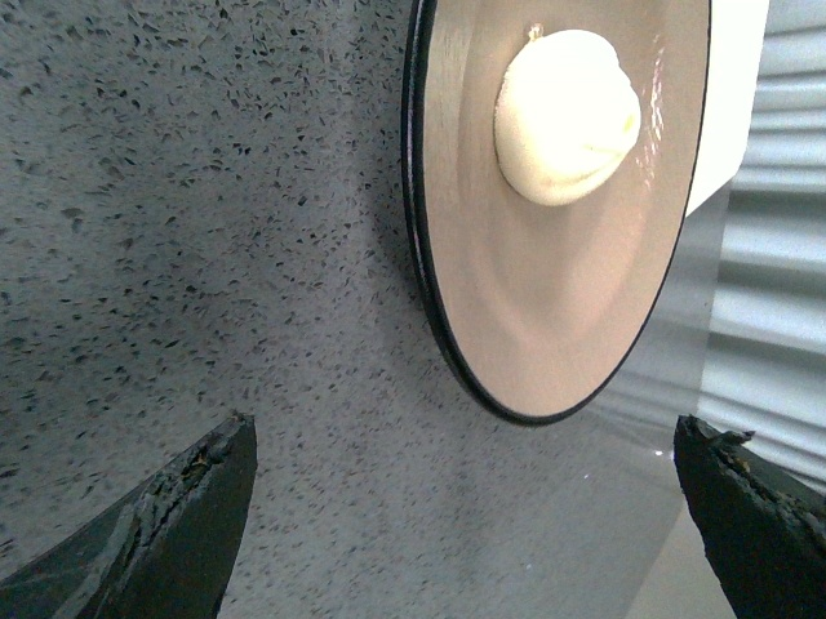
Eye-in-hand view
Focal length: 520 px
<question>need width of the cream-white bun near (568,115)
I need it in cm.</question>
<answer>Approximately 4.9 cm.</answer>
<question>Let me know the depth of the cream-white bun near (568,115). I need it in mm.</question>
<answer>Estimated at 160 mm.</answer>
